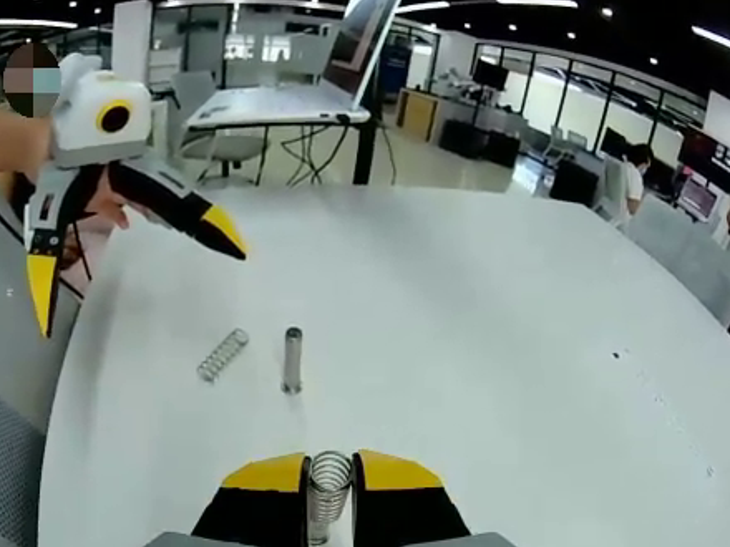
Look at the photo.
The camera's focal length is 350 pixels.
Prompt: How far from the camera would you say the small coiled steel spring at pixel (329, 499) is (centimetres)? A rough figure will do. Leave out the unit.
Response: 11

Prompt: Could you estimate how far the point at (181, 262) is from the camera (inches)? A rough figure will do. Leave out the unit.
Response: 14

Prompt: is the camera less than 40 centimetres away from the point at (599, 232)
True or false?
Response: False.

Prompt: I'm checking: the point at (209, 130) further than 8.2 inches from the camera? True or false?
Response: True.

